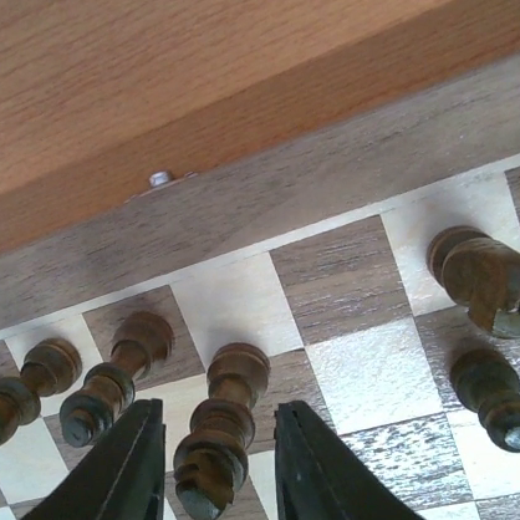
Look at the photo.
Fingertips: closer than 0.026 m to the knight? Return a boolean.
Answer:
false
